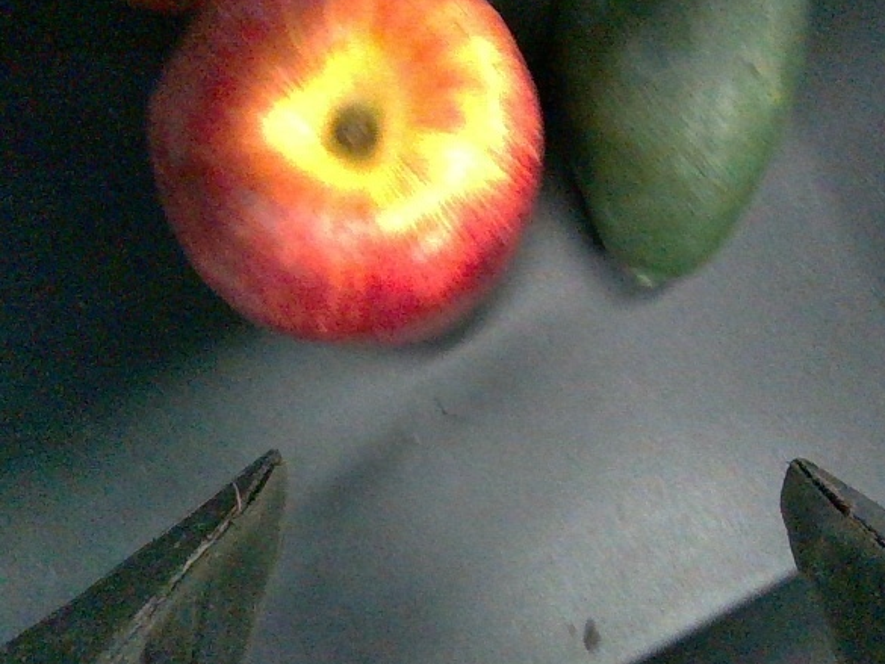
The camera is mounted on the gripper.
If the camera were level and pointing due north, would the dull green fruit at x=680, y=117 be toward the west or east? Answer in JSON. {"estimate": "east"}
Tallying items from right to left across the image, does the glossy red apple at x=345, y=152 get tallied before the dull green fruit at x=680, y=117? Answer in JSON. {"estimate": "no"}
